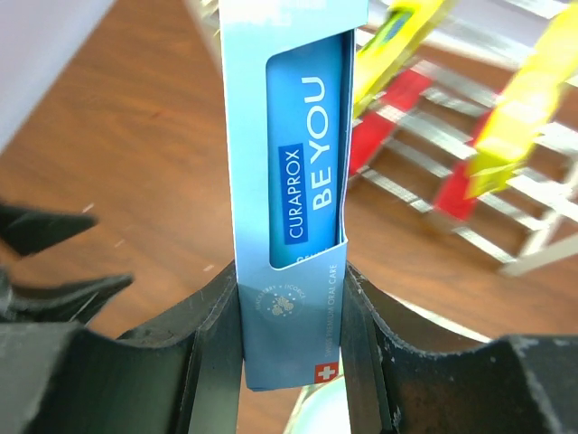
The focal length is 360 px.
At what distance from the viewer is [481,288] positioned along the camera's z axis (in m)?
0.449

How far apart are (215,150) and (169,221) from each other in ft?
0.433

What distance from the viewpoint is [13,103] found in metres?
0.628

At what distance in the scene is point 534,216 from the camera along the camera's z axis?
46.1 cm

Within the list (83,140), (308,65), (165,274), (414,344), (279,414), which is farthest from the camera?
(83,140)

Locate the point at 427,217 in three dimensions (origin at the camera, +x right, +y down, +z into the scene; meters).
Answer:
(0.162, -0.006, 0.437)

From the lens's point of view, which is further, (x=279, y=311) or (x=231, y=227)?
(x=231, y=227)

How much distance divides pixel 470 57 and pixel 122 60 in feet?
1.963

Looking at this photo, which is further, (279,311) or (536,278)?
(536,278)

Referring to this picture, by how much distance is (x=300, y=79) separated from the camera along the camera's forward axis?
0.319ft

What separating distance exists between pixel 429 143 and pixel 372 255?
0.185 metres

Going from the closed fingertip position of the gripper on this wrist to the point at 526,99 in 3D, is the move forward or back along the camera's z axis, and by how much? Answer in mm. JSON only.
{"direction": "forward", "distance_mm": 111}

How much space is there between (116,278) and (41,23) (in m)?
0.577

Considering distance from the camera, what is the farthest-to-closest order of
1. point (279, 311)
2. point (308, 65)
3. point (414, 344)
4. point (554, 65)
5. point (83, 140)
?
point (83, 140) → point (554, 65) → point (279, 311) → point (308, 65) → point (414, 344)

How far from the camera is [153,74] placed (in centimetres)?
62.2

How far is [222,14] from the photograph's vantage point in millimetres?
86

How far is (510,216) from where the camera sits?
1.525ft

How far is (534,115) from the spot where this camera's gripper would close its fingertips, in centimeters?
22.6

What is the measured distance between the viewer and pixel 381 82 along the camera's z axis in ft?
1.015

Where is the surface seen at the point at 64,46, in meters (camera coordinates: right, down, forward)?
(-0.440, -0.334, 0.666)

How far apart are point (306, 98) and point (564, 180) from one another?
512mm

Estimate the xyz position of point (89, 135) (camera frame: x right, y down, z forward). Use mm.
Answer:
(-354, -150, 604)

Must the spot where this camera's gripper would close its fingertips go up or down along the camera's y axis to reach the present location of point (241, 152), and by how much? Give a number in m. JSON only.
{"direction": "up", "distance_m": 0.037}

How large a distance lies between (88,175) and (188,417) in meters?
0.617

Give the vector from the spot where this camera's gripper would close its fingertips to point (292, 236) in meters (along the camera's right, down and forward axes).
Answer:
(0.000, -0.013, -0.036)

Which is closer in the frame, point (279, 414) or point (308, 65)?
point (308, 65)

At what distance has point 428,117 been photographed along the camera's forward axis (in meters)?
0.519
